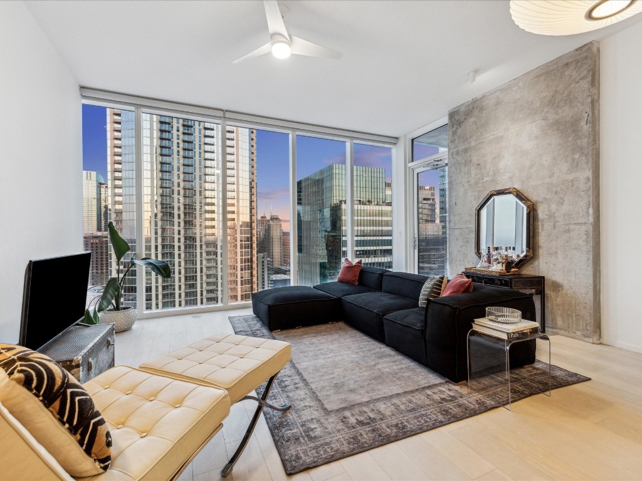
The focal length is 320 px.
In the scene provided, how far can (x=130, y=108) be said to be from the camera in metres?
4.25

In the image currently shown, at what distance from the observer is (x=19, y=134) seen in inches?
88.0

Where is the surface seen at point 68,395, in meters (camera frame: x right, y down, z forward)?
(-0.71, 0.43, 0.87)

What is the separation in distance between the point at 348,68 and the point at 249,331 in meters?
3.22

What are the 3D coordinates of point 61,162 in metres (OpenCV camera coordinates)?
(-2.56, -0.77, 3.06)

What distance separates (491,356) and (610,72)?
3082 mm

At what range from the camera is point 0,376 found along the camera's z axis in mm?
792

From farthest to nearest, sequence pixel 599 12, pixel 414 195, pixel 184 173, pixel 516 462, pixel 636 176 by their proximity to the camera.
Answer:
pixel 414 195 > pixel 184 173 > pixel 636 176 > pixel 599 12 > pixel 516 462

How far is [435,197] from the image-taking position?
5513 mm

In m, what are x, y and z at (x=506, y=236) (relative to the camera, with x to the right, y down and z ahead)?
(2.34, -0.05, 4.02)

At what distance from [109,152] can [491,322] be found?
487 centimetres

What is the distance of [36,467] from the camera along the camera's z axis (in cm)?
74

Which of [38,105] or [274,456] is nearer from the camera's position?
[274,456]

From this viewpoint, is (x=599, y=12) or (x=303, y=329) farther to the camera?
(x=303, y=329)

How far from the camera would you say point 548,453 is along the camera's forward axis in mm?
1614

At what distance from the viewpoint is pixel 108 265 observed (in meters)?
4.22

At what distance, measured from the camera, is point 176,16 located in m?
2.67

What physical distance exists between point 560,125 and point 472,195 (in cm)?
129

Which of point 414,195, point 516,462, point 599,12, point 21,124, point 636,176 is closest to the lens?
point 516,462

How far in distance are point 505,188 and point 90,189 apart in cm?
532

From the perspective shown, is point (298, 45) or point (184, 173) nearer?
point (298, 45)

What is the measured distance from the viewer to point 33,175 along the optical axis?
8.06ft

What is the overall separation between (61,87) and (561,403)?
5.07 meters
